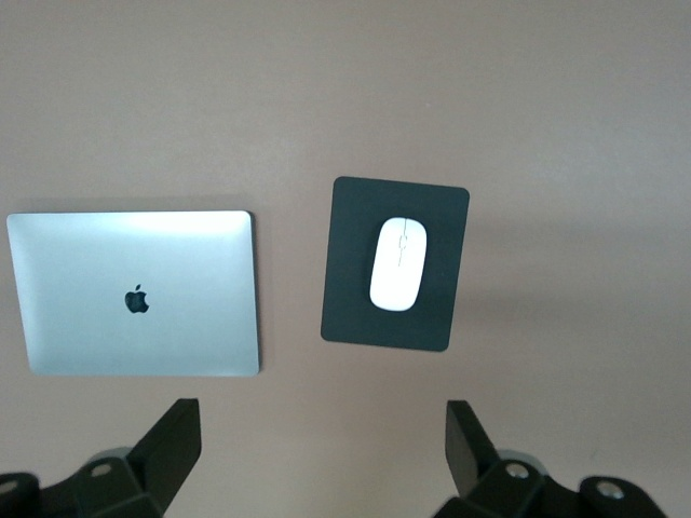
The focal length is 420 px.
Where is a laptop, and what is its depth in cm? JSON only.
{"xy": [127, 294], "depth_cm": 52.5}
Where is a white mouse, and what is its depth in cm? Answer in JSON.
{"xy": [402, 247], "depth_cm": 49.2}
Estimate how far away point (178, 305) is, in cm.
52.5
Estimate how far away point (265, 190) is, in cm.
50.7
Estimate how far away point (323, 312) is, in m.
0.53
